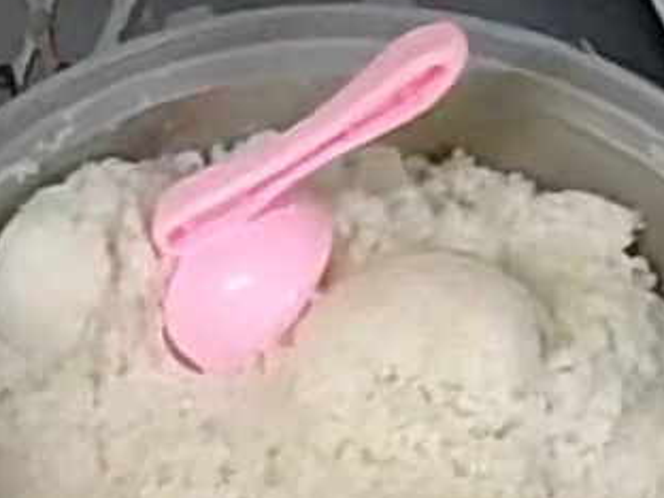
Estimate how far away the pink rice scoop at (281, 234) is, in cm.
60.0
